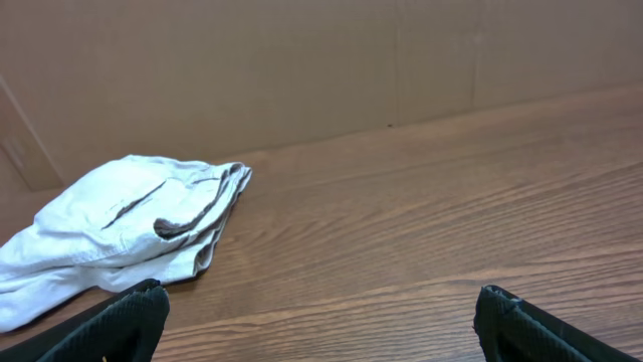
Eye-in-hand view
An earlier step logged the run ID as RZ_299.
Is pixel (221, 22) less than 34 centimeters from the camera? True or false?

false

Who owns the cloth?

Can't tell from the photo

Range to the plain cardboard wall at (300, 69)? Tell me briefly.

Close to 56.7 centimeters.

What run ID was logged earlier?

The run ID logged earlier was RZ_299.

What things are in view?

White cloth, wooden surface, brown wall, black gripper fingers

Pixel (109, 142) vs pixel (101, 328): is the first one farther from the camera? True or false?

true

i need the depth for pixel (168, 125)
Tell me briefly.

60.2 centimeters.

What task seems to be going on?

The gripper seems to be about to handle or fold a white cloth on a wooden table.

